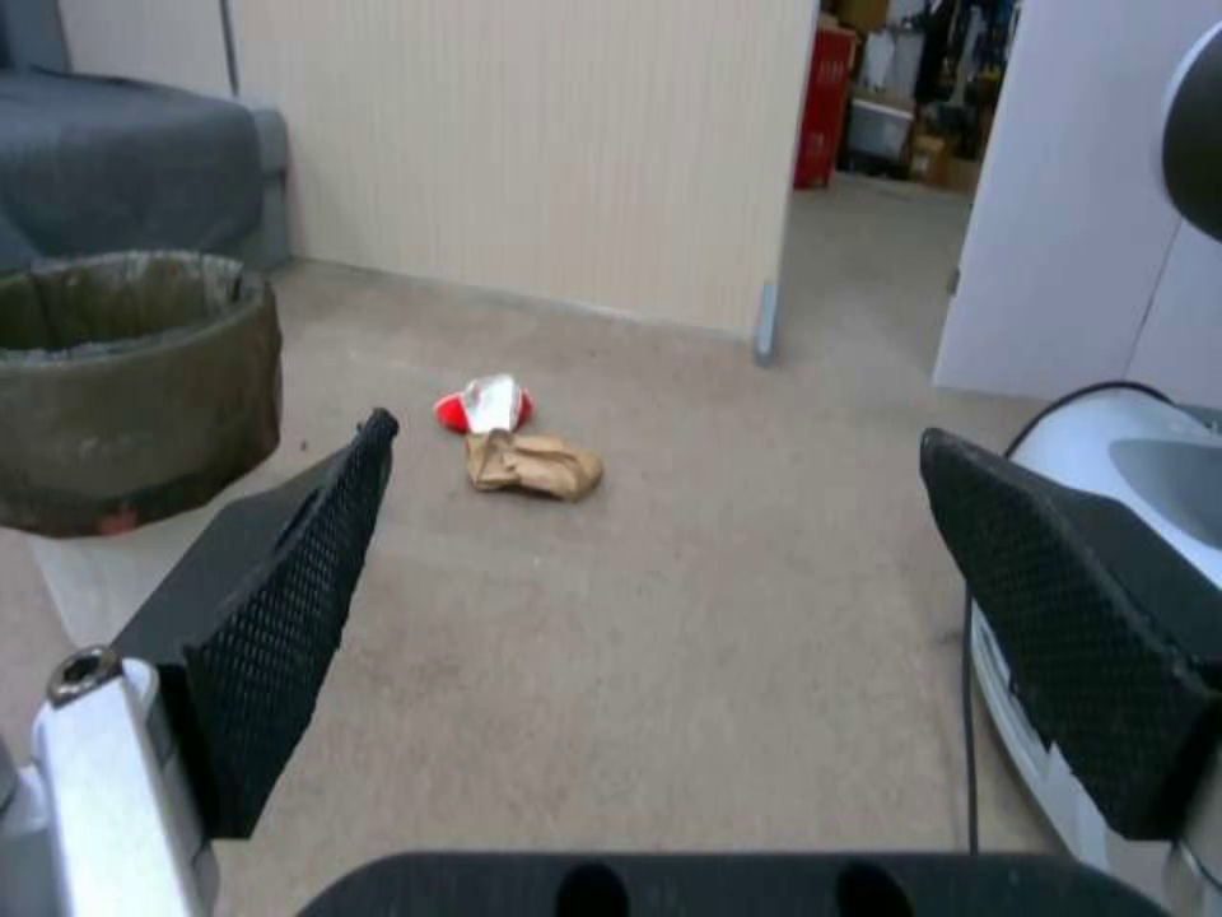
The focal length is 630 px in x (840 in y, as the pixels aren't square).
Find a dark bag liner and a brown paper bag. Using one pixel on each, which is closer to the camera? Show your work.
Dark bag liner: pixel (138, 354), depth ≈ 50.7 cm
Brown paper bag: pixel (503, 460), depth ≈ 89.9 cm
Compare the depths: 50.7 < 89.9
Answer: dark bag liner
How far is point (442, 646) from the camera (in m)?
0.681
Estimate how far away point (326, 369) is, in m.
1.161
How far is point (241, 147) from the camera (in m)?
1.345
